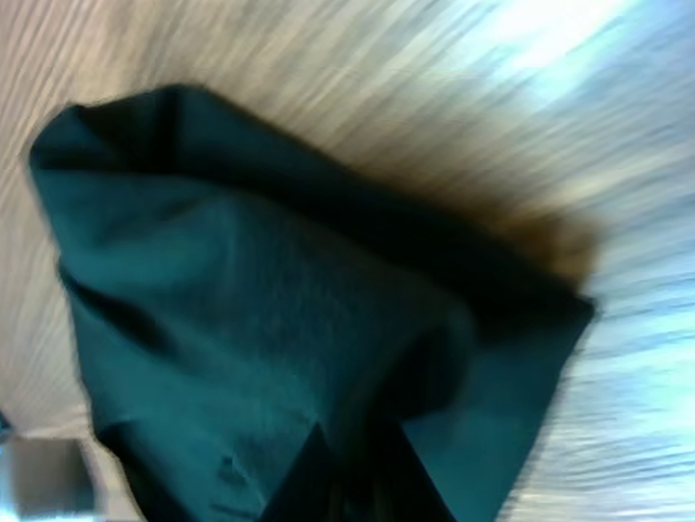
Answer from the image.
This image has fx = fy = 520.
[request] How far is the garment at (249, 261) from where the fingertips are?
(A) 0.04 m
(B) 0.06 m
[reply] B
